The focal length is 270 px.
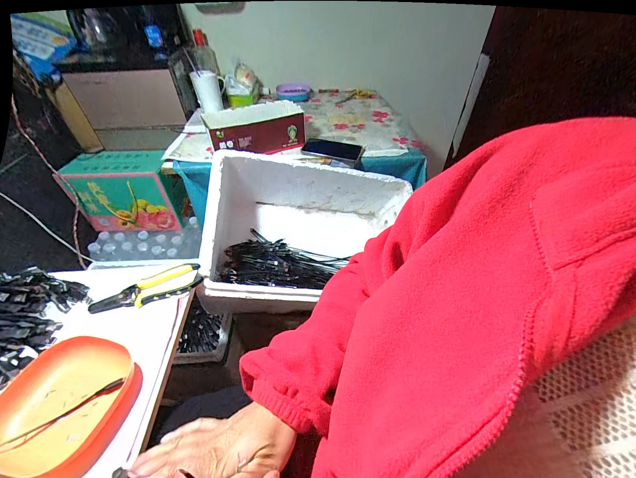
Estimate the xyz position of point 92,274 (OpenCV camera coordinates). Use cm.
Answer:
(-68.7, 10.8, 82.9)

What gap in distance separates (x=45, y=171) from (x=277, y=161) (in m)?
0.73

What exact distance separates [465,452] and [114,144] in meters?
1.17

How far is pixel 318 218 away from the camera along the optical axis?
86.6 centimetres

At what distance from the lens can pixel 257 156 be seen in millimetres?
641

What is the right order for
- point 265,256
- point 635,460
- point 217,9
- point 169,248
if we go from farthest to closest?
point 169,248 > point 217,9 > point 265,256 > point 635,460

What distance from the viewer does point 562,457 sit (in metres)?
0.14

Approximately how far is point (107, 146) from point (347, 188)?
0.83 meters

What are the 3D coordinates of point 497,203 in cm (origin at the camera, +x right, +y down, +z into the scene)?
(13.0, -2.6, 19.7)

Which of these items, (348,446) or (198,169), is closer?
(348,446)

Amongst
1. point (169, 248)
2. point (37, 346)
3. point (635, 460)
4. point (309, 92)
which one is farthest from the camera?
point (309, 92)

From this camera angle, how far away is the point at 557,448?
13.9 cm

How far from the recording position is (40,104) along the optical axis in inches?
31.62

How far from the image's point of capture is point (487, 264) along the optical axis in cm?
19.4

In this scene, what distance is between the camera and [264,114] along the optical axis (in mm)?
778

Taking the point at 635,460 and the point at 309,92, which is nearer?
the point at 635,460

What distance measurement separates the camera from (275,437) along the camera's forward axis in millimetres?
255

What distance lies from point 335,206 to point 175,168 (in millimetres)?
455

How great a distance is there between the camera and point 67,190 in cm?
86.1

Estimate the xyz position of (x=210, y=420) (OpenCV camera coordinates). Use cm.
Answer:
(-12.0, 20.2, 30.3)

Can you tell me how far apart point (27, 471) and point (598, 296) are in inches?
19.91

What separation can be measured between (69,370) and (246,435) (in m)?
0.27

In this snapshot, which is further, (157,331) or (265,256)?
(265,256)
